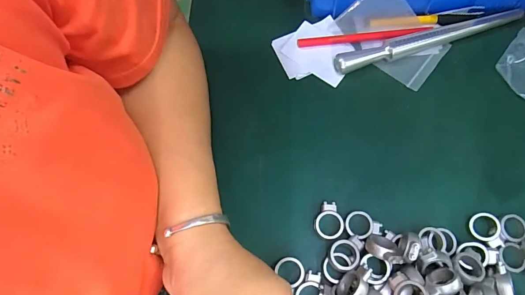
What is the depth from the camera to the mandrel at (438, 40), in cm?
38.0
